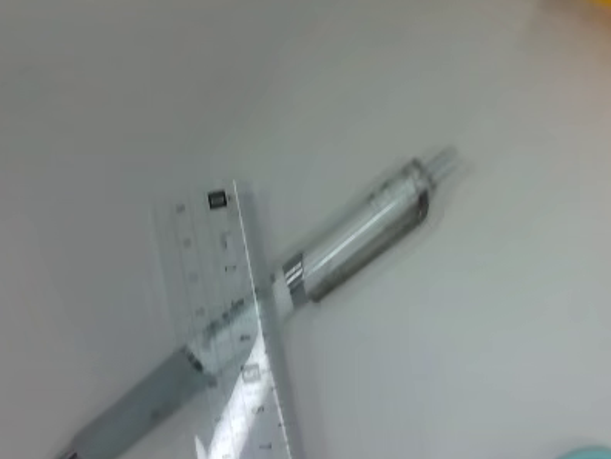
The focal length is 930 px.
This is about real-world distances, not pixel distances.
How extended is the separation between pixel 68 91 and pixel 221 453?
0.412ft

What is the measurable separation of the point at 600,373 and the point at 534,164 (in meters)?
0.06

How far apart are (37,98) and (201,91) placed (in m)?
0.05

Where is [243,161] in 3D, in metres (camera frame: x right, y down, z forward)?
(-0.019, -0.021, 0.288)

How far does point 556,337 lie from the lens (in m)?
0.26

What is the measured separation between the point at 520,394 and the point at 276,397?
0.223ft

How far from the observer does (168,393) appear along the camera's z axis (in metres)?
0.26

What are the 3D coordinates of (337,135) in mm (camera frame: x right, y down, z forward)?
(10, -29, 285)

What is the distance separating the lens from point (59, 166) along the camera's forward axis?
29.8cm

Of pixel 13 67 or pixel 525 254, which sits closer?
pixel 525 254

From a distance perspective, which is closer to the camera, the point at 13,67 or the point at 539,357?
the point at 539,357

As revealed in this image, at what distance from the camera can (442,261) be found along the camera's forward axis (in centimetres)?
26.8

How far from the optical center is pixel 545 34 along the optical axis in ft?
0.93

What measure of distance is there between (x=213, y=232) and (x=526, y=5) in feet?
0.39

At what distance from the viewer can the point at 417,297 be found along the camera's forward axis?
266 mm

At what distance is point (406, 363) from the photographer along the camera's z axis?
0.26 meters

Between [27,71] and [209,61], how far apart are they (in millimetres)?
59

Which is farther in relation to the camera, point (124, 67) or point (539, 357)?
point (124, 67)

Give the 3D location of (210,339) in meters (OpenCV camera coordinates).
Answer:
(-0.026, 0.031, 0.264)

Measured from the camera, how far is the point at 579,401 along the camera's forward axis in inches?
9.84

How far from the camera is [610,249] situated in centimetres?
26.0
